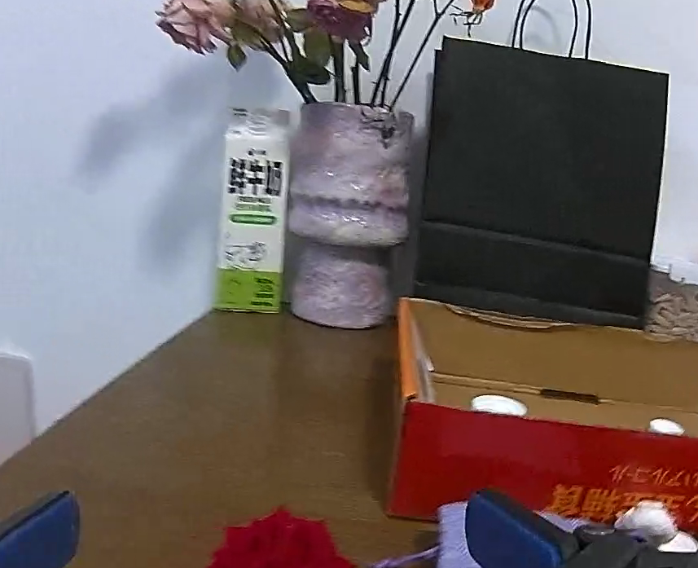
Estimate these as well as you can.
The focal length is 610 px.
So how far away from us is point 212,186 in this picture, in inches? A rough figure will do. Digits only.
31

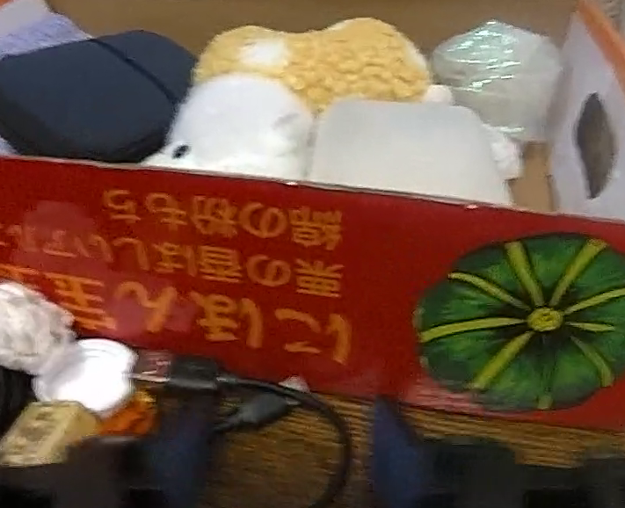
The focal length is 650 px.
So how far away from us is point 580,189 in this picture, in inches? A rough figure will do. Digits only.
9

